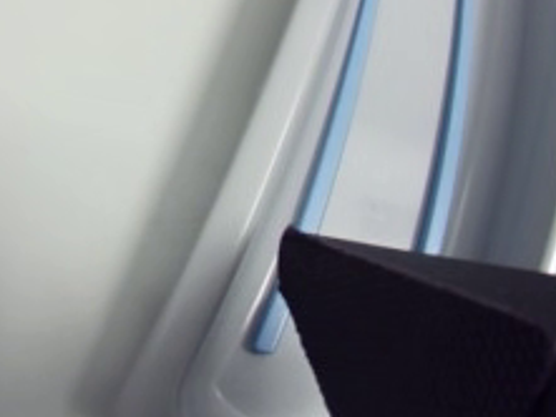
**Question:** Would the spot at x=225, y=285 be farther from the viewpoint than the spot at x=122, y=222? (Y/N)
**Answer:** N

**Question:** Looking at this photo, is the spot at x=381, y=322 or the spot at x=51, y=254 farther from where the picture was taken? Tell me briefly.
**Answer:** The spot at x=51, y=254 is the farther one.

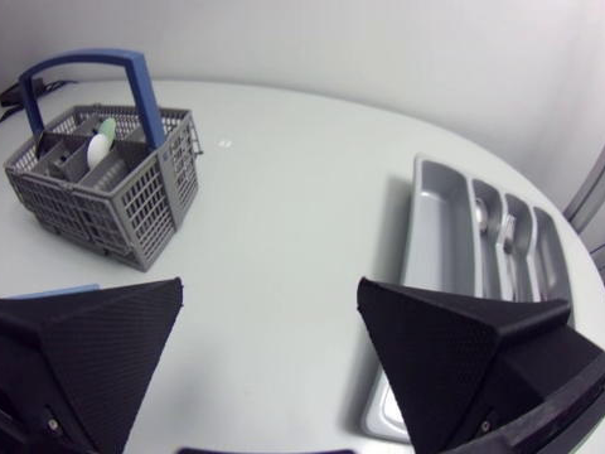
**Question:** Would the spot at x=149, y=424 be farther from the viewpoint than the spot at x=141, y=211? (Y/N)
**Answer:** N

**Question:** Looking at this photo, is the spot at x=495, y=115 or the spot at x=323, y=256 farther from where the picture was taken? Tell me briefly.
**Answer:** The spot at x=495, y=115 is the farther one.

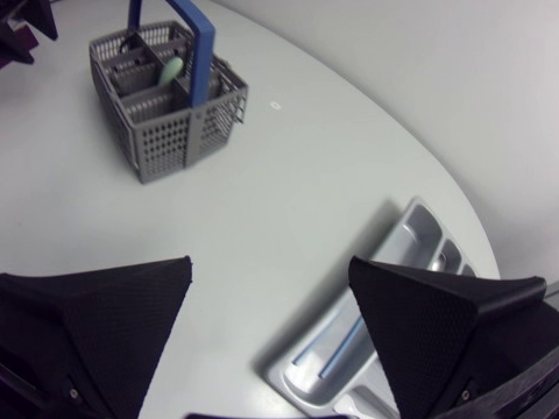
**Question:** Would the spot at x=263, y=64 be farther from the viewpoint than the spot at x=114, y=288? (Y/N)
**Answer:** Y

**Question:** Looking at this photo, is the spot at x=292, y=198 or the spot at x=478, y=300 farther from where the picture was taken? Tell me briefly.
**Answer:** The spot at x=292, y=198 is the farther one.

